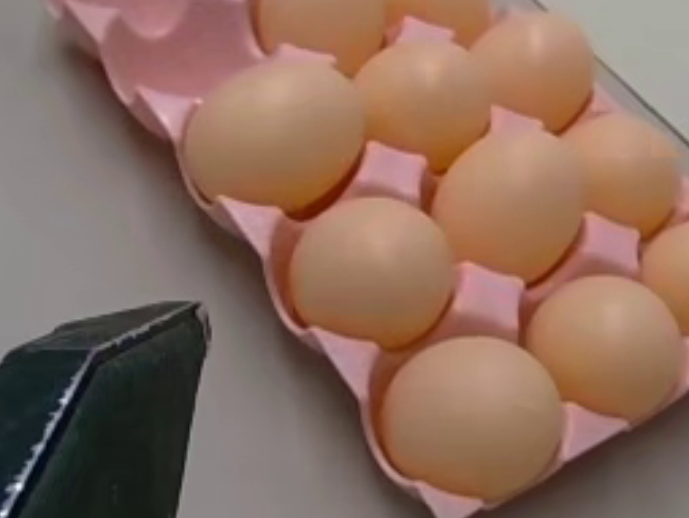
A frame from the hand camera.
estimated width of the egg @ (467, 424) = 4 cm.
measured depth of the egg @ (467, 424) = 24 cm.
